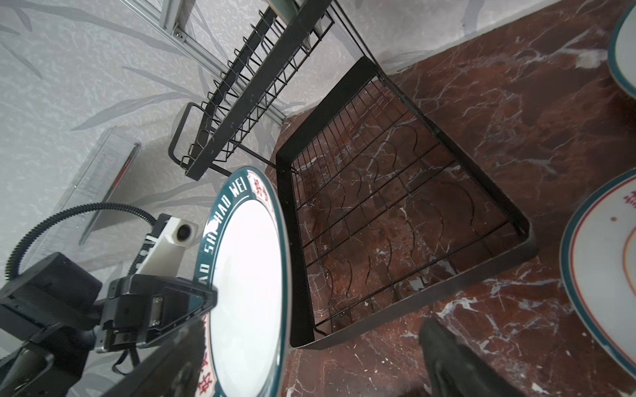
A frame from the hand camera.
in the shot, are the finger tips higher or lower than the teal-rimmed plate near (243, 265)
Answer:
lower
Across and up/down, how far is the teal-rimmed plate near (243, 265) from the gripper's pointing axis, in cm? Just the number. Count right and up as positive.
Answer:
[-6.1, -5.1]
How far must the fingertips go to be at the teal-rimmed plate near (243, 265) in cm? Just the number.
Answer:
12.1
